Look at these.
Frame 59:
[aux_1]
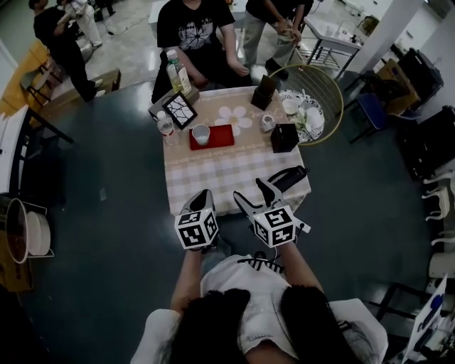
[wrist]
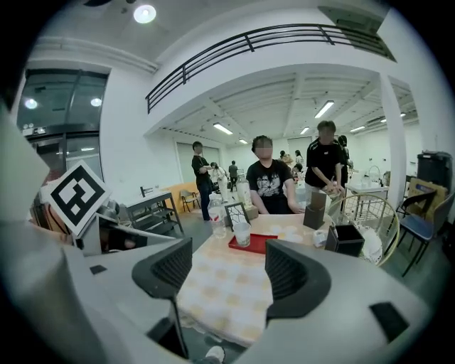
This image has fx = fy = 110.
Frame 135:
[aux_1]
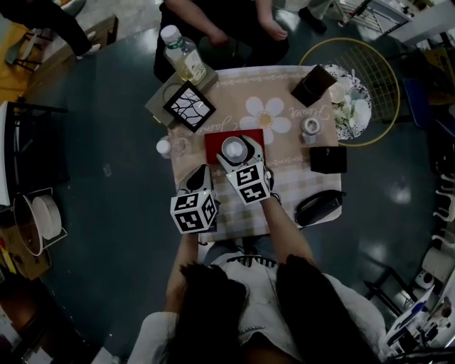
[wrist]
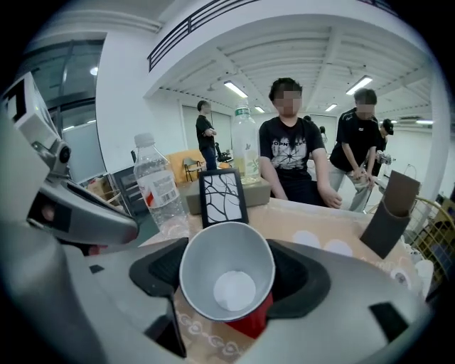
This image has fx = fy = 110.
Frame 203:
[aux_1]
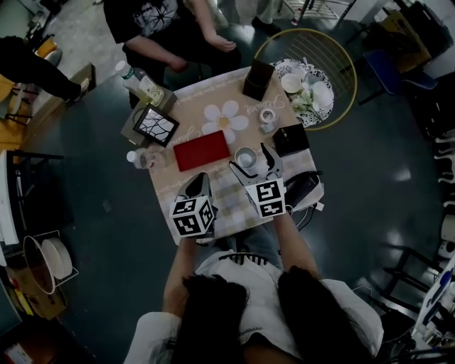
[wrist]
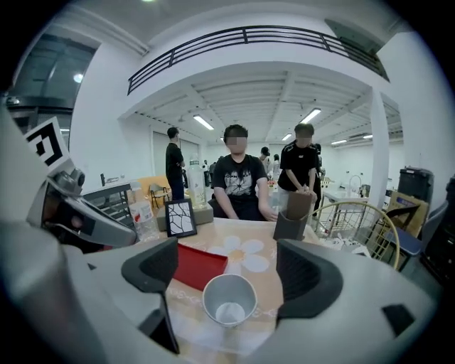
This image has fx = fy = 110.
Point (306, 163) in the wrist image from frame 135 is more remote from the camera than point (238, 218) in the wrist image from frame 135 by 0.39m.
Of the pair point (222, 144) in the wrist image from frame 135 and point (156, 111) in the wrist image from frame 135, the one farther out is point (222, 144) in the wrist image from frame 135.
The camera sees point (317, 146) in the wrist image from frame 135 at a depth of 0.54m.
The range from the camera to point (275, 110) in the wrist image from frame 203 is 2.64m.
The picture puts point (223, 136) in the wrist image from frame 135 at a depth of 4.40m.
